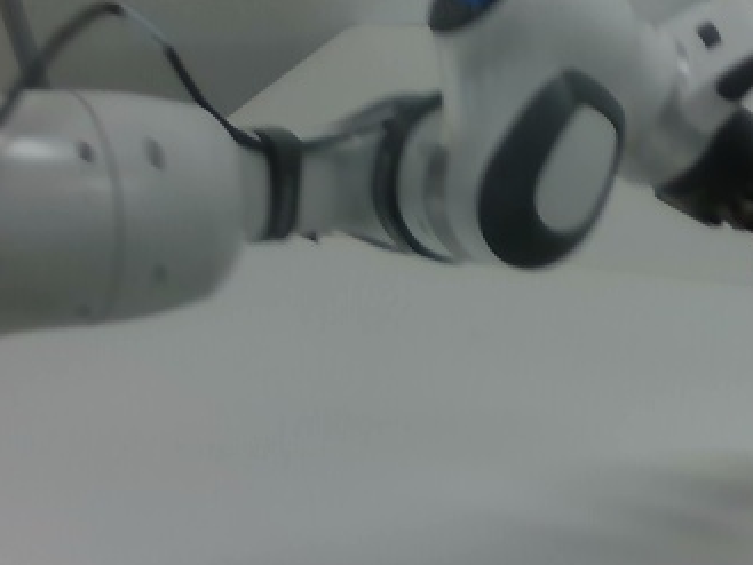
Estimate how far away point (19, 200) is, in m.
0.58
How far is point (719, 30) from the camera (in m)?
0.82
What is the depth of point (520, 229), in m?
0.75
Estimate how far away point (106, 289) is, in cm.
61.1
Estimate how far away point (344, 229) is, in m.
0.83
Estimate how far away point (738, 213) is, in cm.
94.3
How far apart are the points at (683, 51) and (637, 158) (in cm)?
6.8
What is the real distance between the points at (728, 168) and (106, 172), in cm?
41.3
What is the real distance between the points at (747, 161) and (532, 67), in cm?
18.5
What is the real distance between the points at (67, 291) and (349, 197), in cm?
25.2
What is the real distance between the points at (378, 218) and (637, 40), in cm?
18.1
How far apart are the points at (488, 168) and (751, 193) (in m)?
0.24
